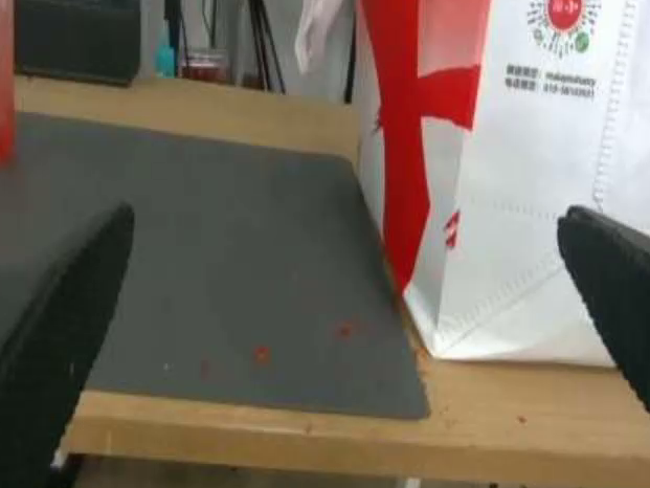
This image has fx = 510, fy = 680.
Compare the depth of the surface at x=61, y=51 and the takeout bag at x=596, y=106. Which is farther? Answer: The surface at x=61, y=51.
How far apart, point to point, are the takeout bag at x=596, y=106 and the surface at x=336, y=222? Answer: ~0.264 metres.
Is the surface at x=336, y=222 located more distant from the camera compared to the surface at x=166, y=61? Answer: No.
Are the camera and the surface at x=423, y=78 more than 0.2 metres apart? Answer: Yes.
